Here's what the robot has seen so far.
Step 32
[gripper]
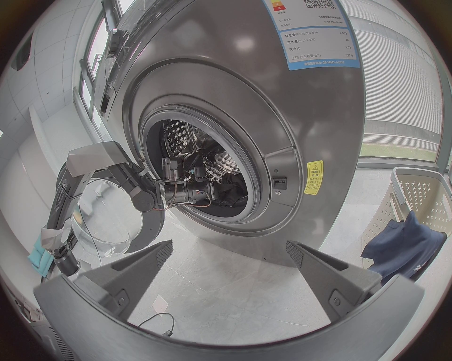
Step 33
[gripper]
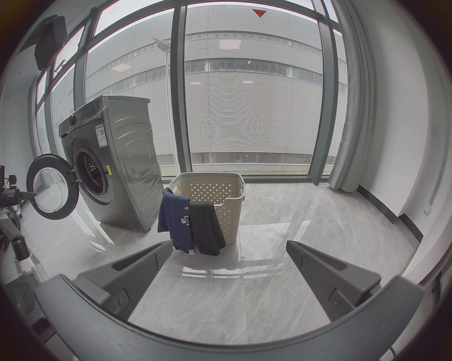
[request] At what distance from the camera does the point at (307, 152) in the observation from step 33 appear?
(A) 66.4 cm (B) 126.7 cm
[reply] (B) 126.7 cm
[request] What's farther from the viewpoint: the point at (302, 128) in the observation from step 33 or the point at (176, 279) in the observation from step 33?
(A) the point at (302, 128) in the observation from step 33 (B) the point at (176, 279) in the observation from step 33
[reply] (A) the point at (302, 128) in the observation from step 33
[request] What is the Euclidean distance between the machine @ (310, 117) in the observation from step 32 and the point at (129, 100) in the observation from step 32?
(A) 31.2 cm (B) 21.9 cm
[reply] (A) 31.2 cm
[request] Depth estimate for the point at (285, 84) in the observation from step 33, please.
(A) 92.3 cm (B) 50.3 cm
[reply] (A) 92.3 cm
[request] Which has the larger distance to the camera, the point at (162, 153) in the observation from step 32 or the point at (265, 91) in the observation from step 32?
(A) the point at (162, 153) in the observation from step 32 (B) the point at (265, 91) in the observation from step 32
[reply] (A) the point at (162, 153) in the observation from step 32
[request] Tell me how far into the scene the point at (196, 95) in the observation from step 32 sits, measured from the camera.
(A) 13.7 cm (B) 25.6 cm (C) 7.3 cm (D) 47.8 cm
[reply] (A) 13.7 cm
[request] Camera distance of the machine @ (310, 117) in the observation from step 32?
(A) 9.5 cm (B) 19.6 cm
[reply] (A) 9.5 cm
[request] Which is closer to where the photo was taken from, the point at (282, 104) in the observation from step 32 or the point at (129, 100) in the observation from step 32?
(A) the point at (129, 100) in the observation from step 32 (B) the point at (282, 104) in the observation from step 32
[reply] (B) the point at (282, 104) in the observation from step 32
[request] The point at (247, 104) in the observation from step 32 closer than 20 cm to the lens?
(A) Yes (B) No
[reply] (A) Yes
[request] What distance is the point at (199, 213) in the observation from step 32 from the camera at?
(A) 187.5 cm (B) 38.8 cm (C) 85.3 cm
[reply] (B) 38.8 cm
